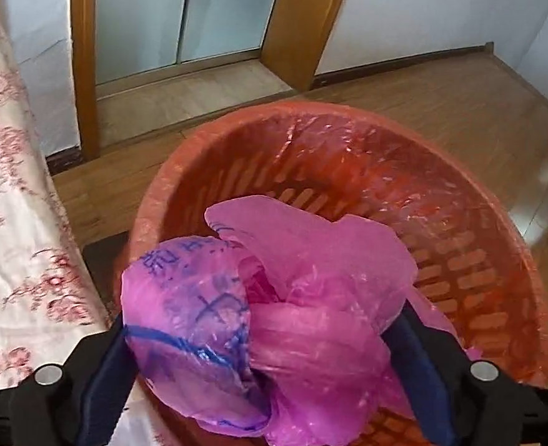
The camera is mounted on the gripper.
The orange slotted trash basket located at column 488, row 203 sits 275mm from the camera.
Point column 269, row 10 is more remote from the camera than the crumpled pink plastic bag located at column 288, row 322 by 1453mm.
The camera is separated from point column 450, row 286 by 315mm.
